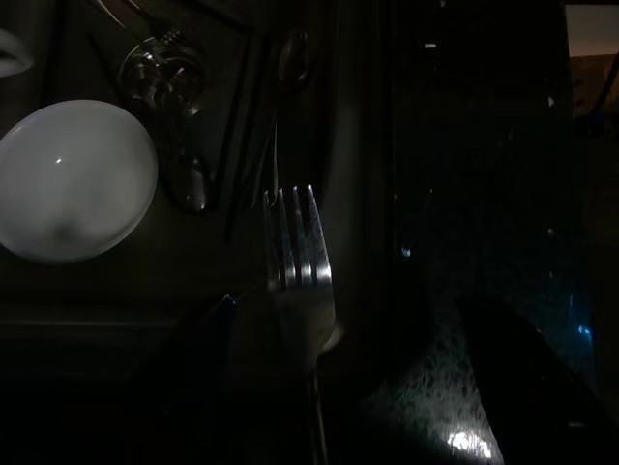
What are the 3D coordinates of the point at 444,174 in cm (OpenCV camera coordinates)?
(5.1, -2.3, 15.6)

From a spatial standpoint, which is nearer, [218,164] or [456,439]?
[456,439]

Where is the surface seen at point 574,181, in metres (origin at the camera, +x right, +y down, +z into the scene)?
(0.089, -0.018, 0.134)

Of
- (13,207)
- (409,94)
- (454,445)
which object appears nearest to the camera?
(454,445)

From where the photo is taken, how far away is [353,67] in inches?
7.03

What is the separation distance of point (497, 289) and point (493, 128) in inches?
2.69

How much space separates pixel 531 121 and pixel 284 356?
125 millimetres

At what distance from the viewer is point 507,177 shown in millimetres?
142

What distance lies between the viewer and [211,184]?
38.9 centimetres

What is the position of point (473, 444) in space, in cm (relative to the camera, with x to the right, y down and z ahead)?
(4.9, 6.6, 12.2)

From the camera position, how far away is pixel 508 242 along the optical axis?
5.26 inches

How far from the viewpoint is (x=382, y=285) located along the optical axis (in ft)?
0.495

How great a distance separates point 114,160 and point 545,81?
352mm

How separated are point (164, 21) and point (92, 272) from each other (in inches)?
11.05

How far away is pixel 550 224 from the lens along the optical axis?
0.133 meters

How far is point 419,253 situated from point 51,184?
359 millimetres

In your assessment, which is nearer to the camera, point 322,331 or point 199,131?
point 322,331

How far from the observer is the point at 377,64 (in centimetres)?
17.1

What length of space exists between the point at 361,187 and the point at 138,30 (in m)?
0.391

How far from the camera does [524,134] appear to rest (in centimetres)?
14.6

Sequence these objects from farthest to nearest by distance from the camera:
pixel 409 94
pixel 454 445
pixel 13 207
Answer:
pixel 13 207 → pixel 409 94 → pixel 454 445

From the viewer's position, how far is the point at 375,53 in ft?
0.566

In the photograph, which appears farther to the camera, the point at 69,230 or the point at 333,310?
the point at 69,230
